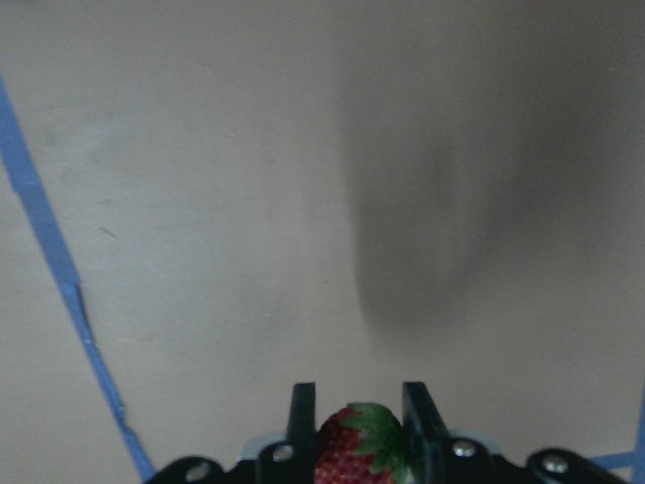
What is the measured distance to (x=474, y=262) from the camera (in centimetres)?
18.4

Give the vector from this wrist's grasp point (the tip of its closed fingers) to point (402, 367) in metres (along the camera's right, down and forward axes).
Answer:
(0.022, -0.004, 0.043)

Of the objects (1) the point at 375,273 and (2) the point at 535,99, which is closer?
(2) the point at 535,99

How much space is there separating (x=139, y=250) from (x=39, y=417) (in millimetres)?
100

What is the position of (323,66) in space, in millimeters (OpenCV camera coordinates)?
(0, -58, 154)

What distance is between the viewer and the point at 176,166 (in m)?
0.17

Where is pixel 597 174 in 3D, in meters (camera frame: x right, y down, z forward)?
(0.100, -0.025, 0.171)

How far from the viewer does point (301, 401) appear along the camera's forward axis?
14.3 cm

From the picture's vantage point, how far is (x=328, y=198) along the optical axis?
0.17 m

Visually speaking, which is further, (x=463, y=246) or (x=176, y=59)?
(x=463, y=246)

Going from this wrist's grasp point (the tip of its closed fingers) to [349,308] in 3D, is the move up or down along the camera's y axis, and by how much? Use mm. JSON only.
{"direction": "up", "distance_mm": 32}

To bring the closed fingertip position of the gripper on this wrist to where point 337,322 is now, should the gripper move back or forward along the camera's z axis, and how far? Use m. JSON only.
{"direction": "forward", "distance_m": 0.032}

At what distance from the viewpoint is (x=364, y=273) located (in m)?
0.18

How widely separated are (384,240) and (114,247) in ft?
0.34

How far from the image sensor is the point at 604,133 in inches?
6.48

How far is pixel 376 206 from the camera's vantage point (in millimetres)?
173

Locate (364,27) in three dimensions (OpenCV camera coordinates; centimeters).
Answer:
(1.3, -6.9, 14.9)

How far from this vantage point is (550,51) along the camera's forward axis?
0.503 feet

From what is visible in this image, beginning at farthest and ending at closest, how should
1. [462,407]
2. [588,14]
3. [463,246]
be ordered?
[462,407] → [463,246] → [588,14]

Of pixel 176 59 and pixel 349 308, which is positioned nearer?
pixel 176 59

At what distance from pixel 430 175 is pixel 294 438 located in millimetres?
100

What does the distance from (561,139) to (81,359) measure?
0.681 feet

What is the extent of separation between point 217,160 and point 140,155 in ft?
0.09

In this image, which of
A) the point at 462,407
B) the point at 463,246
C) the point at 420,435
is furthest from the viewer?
the point at 462,407

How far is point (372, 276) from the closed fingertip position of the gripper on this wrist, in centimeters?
5.1

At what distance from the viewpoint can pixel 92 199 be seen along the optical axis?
0.17m

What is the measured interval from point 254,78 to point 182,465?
0.380ft
